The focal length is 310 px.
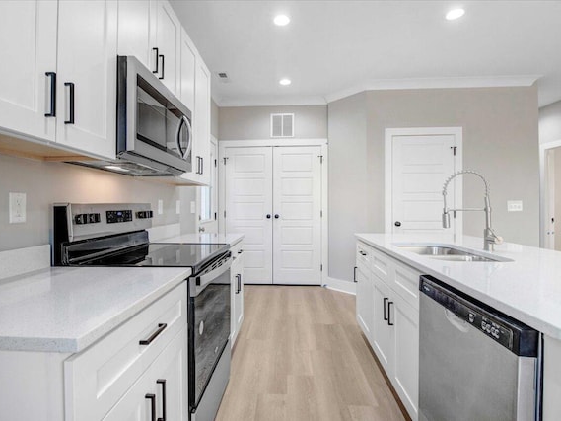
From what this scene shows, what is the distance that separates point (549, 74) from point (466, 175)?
1.51m

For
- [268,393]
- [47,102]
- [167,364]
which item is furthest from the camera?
[268,393]

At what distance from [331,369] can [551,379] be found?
5.48 ft

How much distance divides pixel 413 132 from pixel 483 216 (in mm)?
1366

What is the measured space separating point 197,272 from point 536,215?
4.45 metres

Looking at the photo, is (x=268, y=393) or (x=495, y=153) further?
(x=495, y=153)

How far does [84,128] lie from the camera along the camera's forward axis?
3.55 ft

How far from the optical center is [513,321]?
866 mm

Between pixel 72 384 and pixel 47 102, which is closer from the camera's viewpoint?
pixel 72 384

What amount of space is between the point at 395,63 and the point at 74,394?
13.0ft

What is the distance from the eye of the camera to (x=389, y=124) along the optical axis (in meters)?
4.06

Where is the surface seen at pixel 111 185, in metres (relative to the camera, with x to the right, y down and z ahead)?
(-1.00, -0.15, 1.82)

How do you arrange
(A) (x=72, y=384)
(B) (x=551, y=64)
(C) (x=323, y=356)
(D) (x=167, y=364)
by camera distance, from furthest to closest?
(B) (x=551, y=64)
(C) (x=323, y=356)
(D) (x=167, y=364)
(A) (x=72, y=384)

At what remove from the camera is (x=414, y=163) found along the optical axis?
407cm

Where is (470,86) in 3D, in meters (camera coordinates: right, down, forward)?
(2.39, -1.57, 4.05)

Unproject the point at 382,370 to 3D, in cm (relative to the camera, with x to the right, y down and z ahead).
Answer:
(70, 111, 221)

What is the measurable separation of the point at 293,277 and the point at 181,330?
138 inches

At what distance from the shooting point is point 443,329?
1.20 m

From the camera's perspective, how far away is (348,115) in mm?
4291

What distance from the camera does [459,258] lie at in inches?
75.1

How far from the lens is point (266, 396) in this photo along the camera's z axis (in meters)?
1.91

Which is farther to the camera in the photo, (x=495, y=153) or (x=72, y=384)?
(x=495, y=153)

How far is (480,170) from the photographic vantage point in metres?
4.07
